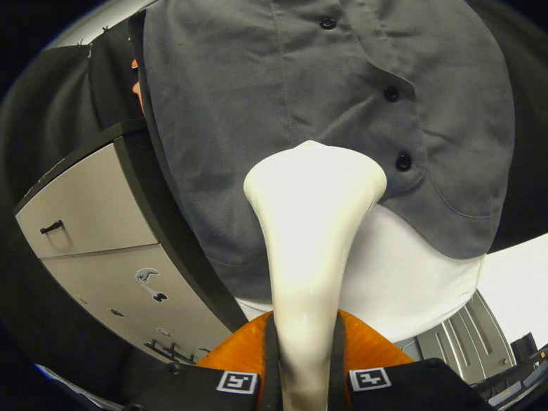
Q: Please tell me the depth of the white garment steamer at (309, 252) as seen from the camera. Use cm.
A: 12 cm
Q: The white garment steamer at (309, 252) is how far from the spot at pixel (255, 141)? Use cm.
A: 13 cm
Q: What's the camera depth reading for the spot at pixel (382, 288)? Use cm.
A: 24 cm
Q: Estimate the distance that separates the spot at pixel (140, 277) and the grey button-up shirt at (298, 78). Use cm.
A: 37 cm
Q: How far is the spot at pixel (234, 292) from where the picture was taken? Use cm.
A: 25 cm
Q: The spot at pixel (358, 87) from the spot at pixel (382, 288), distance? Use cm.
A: 26 cm
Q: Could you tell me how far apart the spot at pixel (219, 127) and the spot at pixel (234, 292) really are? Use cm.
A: 21 cm
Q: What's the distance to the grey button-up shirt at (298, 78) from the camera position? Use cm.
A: 17 cm
